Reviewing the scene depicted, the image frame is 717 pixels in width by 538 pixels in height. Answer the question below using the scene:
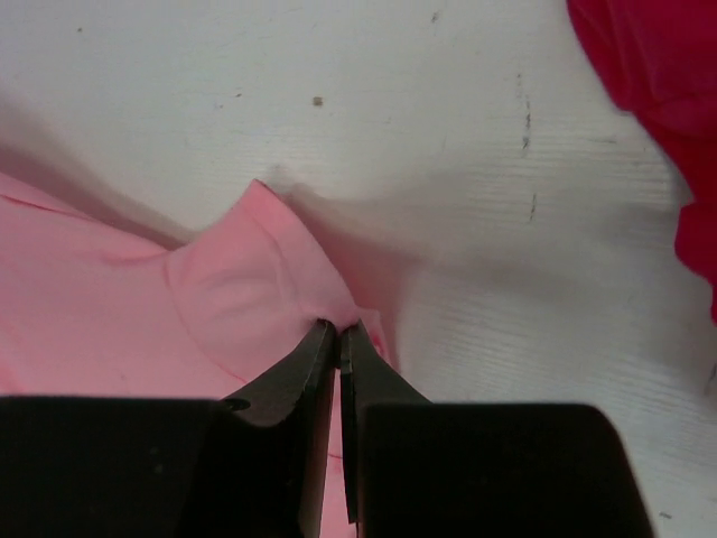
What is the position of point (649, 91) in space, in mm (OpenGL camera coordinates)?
(103, 66, -154)

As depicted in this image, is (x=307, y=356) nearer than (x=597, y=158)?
Yes

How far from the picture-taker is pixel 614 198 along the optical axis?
186 millimetres

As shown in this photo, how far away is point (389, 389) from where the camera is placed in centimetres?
8.4

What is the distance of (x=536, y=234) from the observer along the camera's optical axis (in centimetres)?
20.3

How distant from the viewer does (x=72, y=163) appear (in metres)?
0.338

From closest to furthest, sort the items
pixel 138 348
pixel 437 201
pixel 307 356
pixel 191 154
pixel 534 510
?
pixel 534 510 < pixel 307 356 < pixel 437 201 < pixel 191 154 < pixel 138 348

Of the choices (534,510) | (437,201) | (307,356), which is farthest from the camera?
(437,201)

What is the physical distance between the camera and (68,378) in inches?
14.27

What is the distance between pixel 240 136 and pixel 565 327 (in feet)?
0.687

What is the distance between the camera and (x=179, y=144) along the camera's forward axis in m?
0.287

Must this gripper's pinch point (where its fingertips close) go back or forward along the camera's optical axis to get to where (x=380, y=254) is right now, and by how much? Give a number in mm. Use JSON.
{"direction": "forward", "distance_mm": 90}

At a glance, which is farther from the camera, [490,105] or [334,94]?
[334,94]

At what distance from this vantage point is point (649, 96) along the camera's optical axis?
156 mm

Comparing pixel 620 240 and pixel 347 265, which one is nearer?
pixel 620 240

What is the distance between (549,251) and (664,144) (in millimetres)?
60

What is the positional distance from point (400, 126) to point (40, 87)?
0.990ft

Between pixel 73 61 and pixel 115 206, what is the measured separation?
0.358 feet

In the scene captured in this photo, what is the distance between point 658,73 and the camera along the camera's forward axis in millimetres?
142

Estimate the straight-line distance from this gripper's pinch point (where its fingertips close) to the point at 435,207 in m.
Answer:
0.099

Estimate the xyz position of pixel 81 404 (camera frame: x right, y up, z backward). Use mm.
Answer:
(-21, -10, -33)

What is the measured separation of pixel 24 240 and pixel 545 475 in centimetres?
41.1

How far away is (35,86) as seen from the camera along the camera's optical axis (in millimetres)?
340

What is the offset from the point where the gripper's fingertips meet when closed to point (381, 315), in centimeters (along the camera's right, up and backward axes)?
(1.9, -0.6, -9.6)

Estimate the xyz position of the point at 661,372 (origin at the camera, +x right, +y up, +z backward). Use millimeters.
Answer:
(133, -43, -190)

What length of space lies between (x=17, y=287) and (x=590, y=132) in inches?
16.59

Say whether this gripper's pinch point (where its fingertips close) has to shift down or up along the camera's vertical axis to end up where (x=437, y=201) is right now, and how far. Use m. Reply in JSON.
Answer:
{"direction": "up", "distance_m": 0.054}
